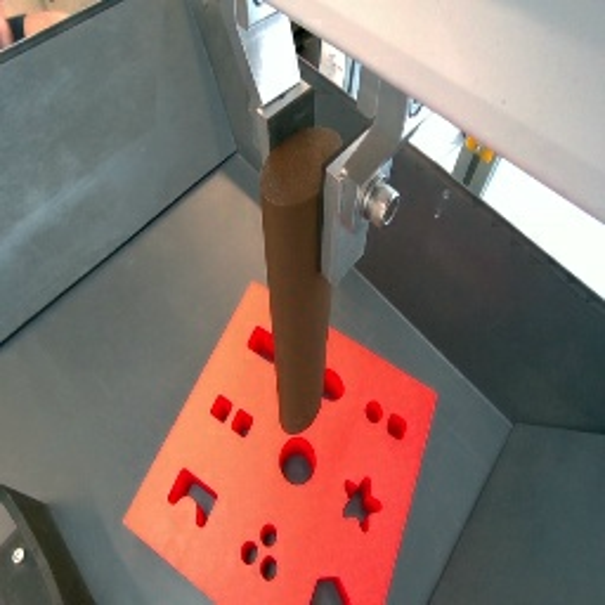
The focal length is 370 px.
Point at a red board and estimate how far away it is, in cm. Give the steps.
Location: (246, 509)
Opposite edges: (182, 414), (403, 532)
Size in pixels = sqrt((403 - 182)^2 + (532 - 414)^2) = 251 px
Real size ≈ 22.9 cm
Depth = focal length * real size / size in pixels = 370 * 22.9 / 251 = 33.8 cm
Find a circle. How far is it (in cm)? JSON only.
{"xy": [296, 459], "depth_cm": 39.9}
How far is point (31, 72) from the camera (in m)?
0.451
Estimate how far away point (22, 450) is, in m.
0.401
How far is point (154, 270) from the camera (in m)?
0.502
